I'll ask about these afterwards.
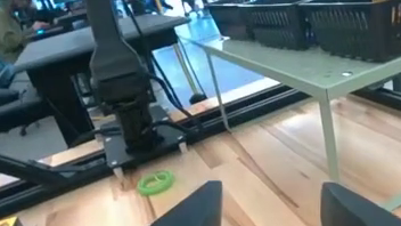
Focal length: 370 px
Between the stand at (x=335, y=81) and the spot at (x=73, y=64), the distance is 823 millimeters.
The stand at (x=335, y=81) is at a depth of 296 millimeters.
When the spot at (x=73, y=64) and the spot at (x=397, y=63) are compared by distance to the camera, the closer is the spot at (x=397, y=63).
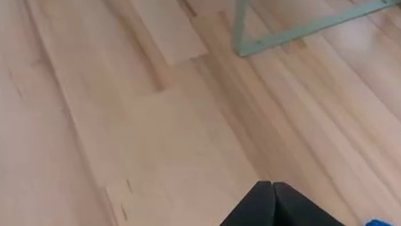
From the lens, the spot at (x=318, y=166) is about 289 millimeters away.
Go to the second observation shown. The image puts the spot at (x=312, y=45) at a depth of 371 millimeters.
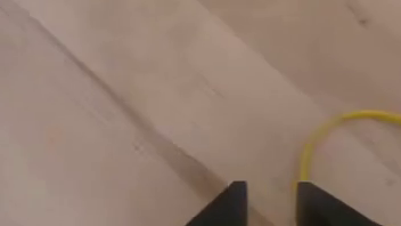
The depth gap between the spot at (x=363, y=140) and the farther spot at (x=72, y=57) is 22 millimeters.
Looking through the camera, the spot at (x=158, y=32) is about 144 millimeters away.
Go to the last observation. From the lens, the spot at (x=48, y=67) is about 150 millimeters away.
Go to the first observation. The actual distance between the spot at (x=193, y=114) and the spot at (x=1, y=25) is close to 3541 millimeters.
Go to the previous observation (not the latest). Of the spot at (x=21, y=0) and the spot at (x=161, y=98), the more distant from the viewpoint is the spot at (x=21, y=0).
